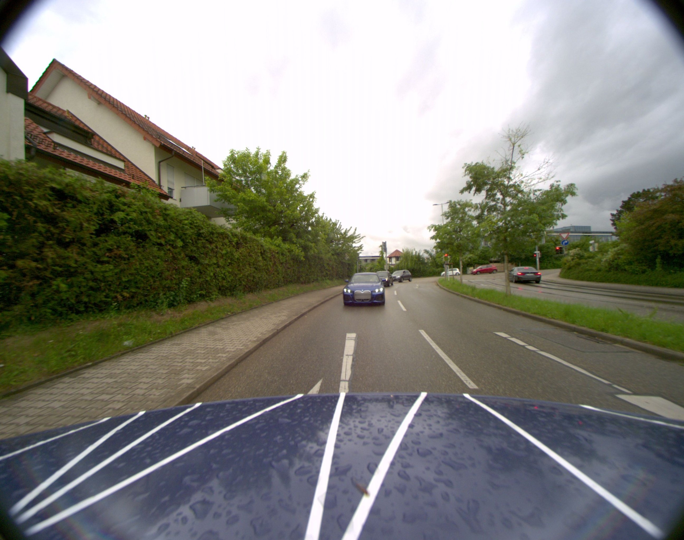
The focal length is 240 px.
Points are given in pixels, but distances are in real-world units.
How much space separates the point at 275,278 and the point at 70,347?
910cm

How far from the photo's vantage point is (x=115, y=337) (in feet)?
15.3

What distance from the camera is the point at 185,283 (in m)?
6.80

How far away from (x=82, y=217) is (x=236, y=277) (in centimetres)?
513

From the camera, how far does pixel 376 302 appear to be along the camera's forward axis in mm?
10625

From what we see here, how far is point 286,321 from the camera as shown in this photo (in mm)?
7755

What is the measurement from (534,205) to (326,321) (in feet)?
27.0

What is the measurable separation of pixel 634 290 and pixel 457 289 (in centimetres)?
893

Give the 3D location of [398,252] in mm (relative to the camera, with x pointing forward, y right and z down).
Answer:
(66111, 15128, -5624)

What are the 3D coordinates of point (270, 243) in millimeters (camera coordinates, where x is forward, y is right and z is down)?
(13672, -4138, -1682)

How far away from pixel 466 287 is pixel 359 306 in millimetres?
8814

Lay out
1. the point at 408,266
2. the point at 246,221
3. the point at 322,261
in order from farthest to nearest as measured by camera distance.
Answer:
the point at 408,266 → the point at 322,261 → the point at 246,221

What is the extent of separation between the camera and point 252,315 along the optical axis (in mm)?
8738

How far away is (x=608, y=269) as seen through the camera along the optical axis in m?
17.1

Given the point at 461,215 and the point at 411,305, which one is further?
the point at 461,215

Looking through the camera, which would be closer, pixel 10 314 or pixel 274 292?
pixel 10 314

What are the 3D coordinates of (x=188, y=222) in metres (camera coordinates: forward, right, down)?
(6.95, -4.47, -1.46)

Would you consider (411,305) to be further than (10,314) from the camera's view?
Yes

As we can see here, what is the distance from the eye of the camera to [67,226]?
4070mm

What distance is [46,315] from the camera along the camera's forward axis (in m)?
4.00

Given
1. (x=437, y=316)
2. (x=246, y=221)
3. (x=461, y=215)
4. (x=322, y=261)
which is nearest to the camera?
(x=437, y=316)

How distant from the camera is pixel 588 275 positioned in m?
18.9

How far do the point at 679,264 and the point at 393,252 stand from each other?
5290 centimetres
